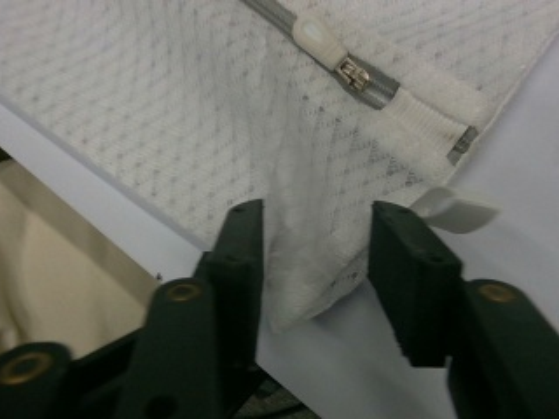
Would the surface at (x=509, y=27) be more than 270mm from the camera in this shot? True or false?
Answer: False.
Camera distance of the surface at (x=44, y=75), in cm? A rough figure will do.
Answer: 14cm.
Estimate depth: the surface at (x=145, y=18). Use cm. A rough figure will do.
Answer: 14cm.
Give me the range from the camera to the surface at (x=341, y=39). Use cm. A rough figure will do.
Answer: 12cm.
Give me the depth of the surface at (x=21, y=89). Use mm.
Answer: 141mm.
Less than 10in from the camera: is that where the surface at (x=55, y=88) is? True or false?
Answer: True.
